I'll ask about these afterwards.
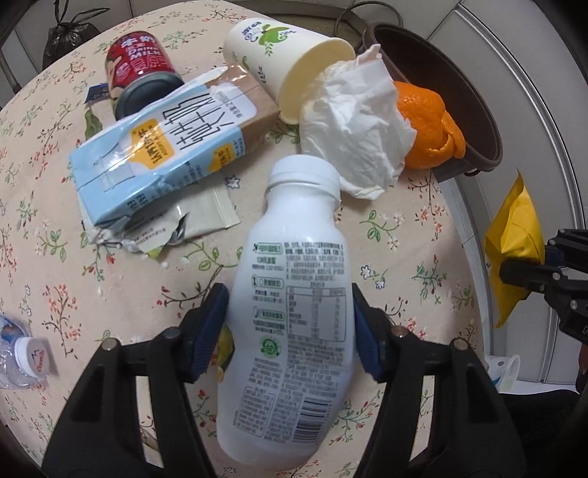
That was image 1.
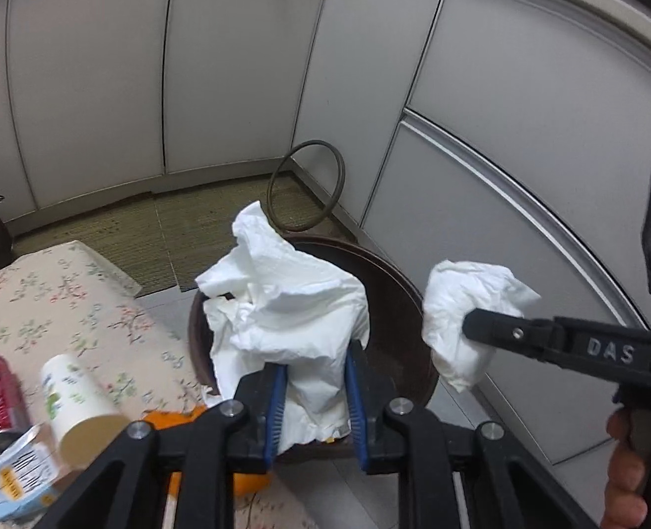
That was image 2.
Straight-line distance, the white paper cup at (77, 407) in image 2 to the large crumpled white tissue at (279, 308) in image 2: 7.0 in.
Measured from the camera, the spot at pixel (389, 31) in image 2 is 19.5 in away.
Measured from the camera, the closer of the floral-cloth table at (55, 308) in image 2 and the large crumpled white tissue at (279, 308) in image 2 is the large crumpled white tissue.
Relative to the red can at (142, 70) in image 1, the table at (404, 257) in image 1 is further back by 2.6 in.
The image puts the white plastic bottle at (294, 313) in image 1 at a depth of 3.5 in.
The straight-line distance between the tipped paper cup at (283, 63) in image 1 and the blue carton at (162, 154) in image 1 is 3.2 in.
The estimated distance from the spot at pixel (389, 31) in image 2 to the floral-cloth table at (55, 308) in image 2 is 29.3 in.
